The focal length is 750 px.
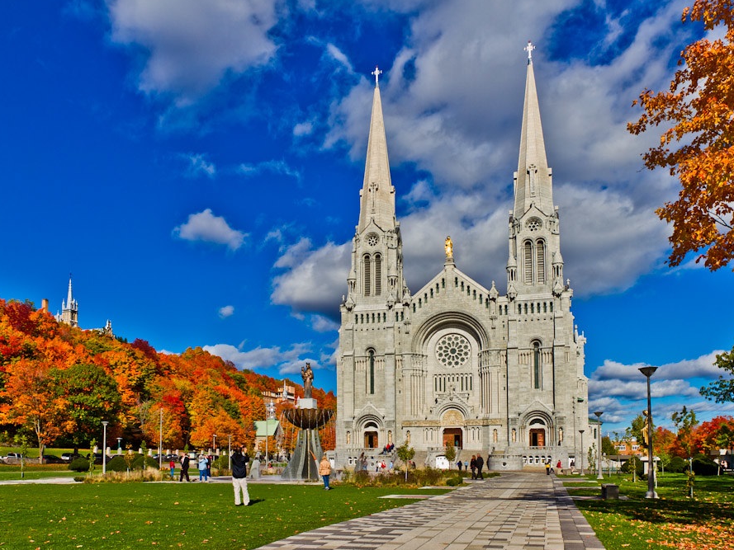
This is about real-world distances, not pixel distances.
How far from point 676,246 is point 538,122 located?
6388cm

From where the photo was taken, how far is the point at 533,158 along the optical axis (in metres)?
76.2

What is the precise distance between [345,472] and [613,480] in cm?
1763

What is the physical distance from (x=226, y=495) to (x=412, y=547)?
15.0 meters

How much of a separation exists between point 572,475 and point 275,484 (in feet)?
92.1

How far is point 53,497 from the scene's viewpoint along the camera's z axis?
78.4 feet

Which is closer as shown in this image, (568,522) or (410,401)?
(568,522)

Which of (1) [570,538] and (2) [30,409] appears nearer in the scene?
(1) [570,538]

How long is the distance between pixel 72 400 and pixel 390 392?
2984 cm

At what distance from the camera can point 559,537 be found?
14.4 meters

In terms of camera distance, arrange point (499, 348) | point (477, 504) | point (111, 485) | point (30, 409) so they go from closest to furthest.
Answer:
1. point (477, 504)
2. point (111, 485)
3. point (30, 409)
4. point (499, 348)

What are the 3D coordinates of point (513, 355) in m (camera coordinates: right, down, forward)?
(14.18, 7.80, 71.60)

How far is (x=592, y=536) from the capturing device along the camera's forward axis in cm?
1457

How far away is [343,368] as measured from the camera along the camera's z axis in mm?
78248

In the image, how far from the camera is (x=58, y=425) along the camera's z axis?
61.3m

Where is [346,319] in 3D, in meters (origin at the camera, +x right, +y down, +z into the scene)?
(-2.18, 4.74, 79.44)

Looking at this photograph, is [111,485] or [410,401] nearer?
[111,485]

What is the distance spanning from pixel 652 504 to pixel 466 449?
4878cm

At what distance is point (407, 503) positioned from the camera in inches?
879

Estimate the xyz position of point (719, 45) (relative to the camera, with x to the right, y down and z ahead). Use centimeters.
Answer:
(746, -485, 1562)

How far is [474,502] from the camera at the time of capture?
23.5 meters

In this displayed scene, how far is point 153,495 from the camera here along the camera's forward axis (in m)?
25.5

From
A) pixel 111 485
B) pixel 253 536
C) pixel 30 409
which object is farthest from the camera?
pixel 30 409
